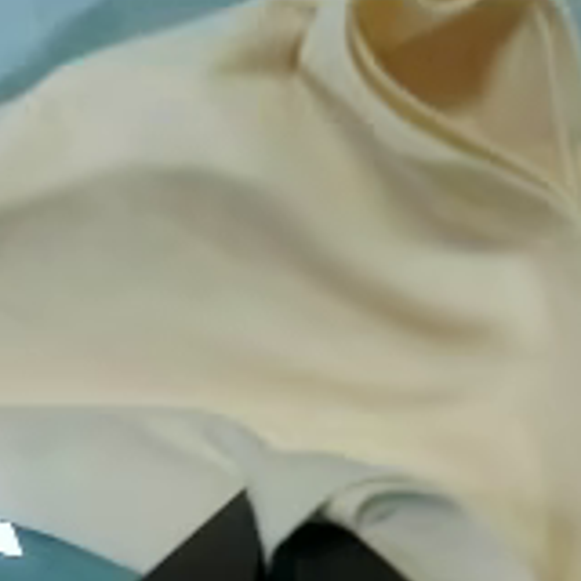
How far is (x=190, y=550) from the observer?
147 mm

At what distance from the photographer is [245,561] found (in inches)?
5.70

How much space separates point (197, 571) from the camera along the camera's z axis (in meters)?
0.138

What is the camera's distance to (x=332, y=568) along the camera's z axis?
0.141 metres

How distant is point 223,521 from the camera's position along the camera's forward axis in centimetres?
16.3

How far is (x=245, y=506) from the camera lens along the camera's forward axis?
17.2 cm

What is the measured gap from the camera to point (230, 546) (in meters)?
0.149

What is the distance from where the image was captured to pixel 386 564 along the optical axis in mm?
143
